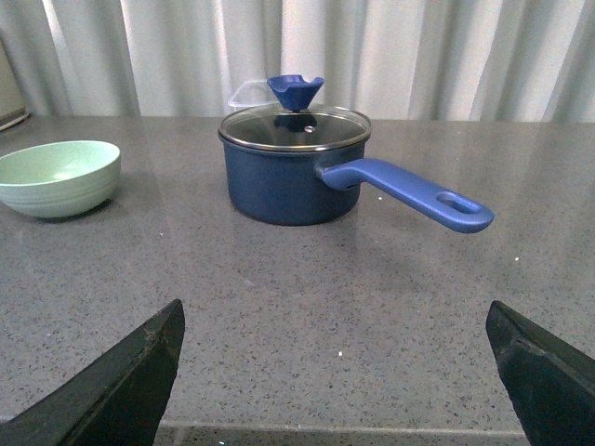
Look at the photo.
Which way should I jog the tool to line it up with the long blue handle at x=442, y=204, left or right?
Right.

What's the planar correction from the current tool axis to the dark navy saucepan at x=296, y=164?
1.1 cm to the left, then 5.6 cm down.

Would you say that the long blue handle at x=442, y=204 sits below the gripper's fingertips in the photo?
No.

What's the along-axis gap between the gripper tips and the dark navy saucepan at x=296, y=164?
About 26.1 cm.

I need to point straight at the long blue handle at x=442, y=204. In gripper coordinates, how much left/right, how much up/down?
8.4 cm to the right, then 3.5 cm down.

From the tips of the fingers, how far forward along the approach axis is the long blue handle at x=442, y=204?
About 13.5 cm.

